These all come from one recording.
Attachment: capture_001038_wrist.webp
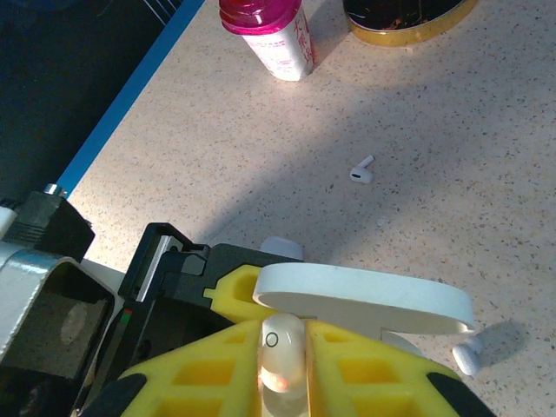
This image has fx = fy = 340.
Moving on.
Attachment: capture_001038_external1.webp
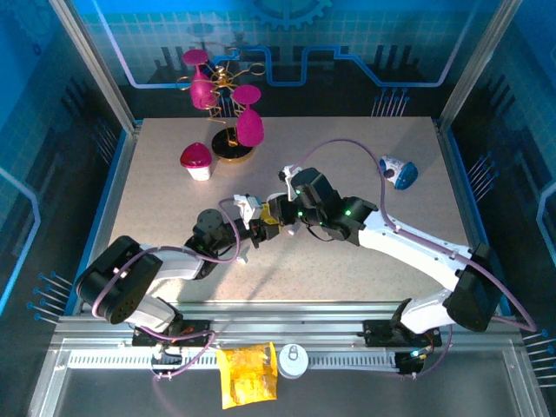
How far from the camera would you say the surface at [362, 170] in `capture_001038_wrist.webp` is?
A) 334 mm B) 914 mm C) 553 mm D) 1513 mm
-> A
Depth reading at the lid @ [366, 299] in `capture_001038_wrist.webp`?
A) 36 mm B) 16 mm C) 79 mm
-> C
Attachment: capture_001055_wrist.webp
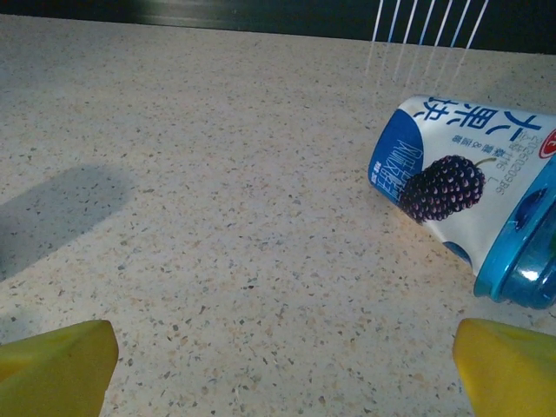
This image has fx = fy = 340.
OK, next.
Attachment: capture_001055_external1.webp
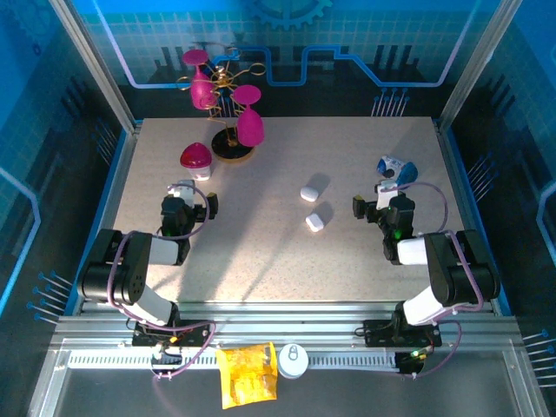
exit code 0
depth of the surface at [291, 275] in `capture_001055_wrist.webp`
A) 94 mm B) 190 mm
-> B
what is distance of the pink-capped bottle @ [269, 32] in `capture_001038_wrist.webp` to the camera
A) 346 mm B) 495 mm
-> A
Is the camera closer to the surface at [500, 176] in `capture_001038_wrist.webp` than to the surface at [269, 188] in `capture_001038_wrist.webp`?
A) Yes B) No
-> A
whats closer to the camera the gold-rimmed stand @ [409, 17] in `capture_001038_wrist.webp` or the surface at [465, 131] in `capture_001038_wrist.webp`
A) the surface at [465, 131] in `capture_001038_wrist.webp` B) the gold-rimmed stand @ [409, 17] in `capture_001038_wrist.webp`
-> A
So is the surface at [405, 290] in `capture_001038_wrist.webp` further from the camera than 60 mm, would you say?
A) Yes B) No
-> A
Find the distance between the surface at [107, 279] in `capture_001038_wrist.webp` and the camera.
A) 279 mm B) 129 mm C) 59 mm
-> B
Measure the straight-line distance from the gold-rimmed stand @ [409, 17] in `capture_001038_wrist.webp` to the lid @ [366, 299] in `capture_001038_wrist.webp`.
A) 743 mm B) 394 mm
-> B
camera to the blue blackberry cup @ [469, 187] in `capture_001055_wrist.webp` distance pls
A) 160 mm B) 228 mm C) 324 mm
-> A
